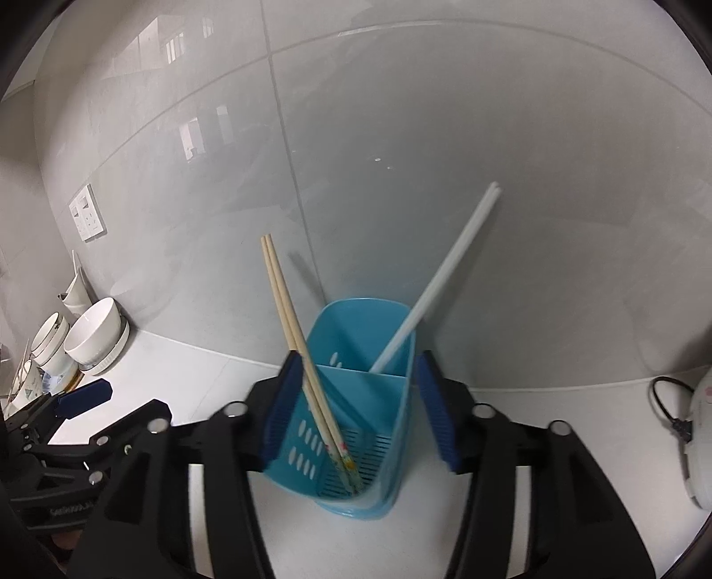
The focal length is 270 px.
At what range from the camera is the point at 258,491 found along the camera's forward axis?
20.4 centimetres

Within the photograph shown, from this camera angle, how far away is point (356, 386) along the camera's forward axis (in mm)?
183

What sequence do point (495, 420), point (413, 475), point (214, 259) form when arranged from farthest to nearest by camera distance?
point (214, 259) > point (413, 475) > point (495, 420)

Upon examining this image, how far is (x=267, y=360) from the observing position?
0.335 metres

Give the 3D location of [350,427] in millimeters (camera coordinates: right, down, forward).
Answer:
(-11, 131, 238)

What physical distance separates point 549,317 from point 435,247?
0.386ft

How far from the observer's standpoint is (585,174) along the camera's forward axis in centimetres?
11.9

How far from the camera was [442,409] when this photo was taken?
81mm

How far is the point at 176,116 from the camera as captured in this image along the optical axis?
0.516 ft

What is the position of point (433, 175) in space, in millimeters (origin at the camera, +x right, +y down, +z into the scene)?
(43, -70, 153)

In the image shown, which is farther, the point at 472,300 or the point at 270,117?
the point at 472,300

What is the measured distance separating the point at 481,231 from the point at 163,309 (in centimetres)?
43.7

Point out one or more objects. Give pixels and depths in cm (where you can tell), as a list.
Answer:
- blue two-compartment utensil holder (342, 330): 23.2 cm
- white appliance (700, 445)
- black cable (656, 396)

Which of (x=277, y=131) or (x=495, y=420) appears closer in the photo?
(x=495, y=420)

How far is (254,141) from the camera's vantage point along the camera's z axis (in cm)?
16.4

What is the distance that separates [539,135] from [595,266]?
0.108 metres

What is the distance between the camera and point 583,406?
0.692 feet

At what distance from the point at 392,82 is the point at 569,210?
137 mm
